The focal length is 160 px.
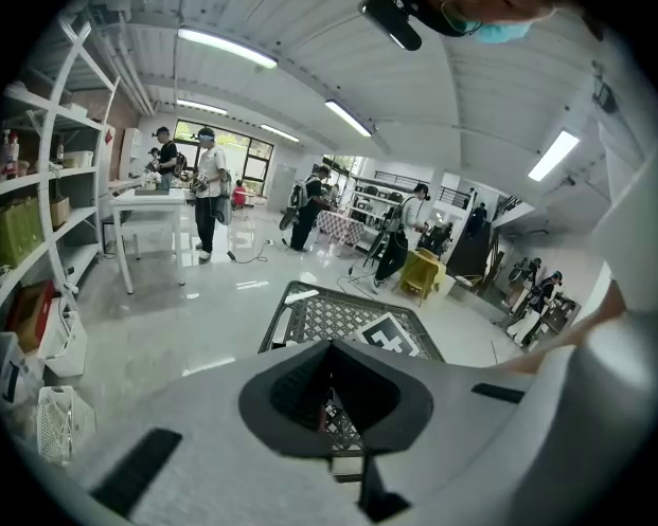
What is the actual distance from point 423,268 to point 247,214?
14.800 feet

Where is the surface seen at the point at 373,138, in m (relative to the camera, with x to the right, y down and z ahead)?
(0.983, -2.775, 2.937)

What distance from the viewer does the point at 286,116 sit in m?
3.220

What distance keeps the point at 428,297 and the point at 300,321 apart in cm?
289.4

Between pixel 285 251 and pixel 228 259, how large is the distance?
970 mm

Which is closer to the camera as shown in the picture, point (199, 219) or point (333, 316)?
point (333, 316)

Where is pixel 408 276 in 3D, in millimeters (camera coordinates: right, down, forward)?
(1277, 223, 2411)

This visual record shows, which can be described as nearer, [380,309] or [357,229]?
[380,309]

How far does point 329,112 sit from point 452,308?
4696 mm

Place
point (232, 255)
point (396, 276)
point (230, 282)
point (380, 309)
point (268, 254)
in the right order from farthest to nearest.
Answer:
point (396, 276)
point (268, 254)
point (232, 255)
point (230, 282)
point (380, 309)

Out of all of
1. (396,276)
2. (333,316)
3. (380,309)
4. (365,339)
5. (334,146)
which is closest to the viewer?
(365,339)

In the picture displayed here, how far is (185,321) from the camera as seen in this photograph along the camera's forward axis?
921 millimetres

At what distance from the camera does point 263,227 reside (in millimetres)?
3534

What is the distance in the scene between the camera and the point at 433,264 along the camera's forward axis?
6.420 ft

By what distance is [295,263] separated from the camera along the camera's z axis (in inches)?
93.45

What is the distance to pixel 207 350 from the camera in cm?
82.0

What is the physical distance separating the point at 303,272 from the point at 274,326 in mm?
1762

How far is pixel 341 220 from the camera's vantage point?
3049mm

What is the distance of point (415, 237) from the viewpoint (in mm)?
3555

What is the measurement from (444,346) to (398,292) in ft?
3.590

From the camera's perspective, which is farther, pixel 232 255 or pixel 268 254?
pixel 268 254

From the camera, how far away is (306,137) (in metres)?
3.951

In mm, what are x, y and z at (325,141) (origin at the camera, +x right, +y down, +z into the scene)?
(-103, -3805, 4269)
